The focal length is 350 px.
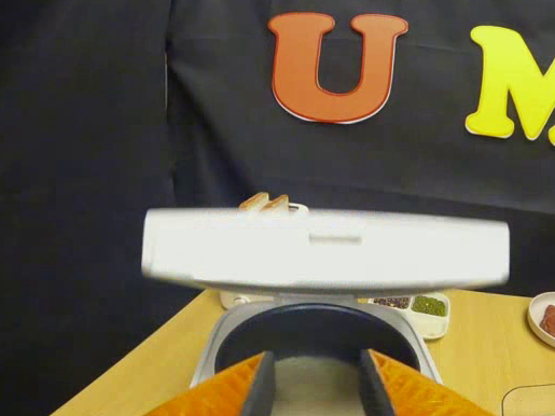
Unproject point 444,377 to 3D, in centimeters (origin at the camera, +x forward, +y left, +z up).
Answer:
(38.4, -22.3, -27.3)

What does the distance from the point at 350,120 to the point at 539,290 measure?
654 mm

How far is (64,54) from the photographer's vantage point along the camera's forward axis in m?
0.532

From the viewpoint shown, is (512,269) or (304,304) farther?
(512,269)

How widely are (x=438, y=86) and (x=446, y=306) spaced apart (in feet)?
1.622

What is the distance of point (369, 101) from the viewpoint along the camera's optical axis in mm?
662

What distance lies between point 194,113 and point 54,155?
346 millimetres

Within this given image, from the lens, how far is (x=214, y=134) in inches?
30.46

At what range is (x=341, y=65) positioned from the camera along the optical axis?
0.663 meters

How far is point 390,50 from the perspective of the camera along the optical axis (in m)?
0.619

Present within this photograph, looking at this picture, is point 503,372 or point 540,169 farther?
point 540,169

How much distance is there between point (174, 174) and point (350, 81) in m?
0.483

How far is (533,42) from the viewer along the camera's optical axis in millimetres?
497

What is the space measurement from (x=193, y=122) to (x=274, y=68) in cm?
23.7

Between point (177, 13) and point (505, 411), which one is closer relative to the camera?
point (505, 411)

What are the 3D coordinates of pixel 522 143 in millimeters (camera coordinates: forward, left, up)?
(578, -507, 157)

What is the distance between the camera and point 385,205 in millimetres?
713

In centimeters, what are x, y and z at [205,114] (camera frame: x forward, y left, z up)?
(76.4, 17.3, 24.3)

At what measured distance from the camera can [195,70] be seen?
0.735 meters

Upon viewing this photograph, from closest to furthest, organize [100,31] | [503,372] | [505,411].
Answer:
[505,411], [503,372], [100,31]

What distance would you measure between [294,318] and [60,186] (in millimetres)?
572

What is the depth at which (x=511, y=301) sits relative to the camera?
55.4cm

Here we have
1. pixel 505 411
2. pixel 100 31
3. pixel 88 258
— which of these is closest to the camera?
pixel 505 411
